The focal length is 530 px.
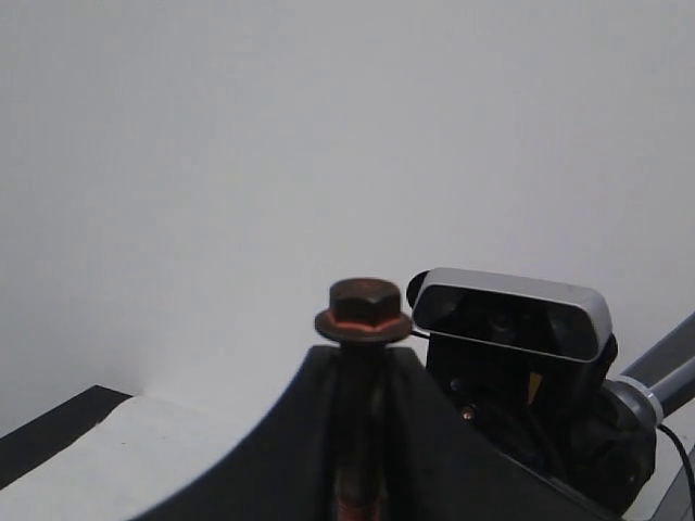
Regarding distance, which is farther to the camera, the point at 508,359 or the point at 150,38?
the point at 150,38

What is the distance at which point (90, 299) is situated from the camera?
2.618ft

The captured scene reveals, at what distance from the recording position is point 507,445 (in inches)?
7.86

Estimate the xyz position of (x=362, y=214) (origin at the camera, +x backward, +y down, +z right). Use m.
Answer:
(-0.650, -0.028, 0.017)

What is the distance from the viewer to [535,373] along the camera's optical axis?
23.3cm

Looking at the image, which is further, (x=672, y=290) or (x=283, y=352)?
(x=283, y=352)

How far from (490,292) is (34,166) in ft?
2.469

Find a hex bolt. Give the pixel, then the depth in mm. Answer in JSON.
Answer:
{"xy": [364, 309], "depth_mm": 101}

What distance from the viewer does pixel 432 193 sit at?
0.619 meters

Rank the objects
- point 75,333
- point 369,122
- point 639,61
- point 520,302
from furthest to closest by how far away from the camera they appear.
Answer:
point 75,333 > point 369,122 > point 639,61 > point 520,302

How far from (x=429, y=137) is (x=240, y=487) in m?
0.565

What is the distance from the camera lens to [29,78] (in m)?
0.729

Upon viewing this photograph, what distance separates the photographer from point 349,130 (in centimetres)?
62.7

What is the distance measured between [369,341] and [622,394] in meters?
0.244

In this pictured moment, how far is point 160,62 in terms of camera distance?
670 millimetres

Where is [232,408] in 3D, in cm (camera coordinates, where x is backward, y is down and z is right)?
(-77.9, 24.8, -16.7)

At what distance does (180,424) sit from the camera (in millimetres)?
766

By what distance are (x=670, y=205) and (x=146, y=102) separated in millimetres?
620
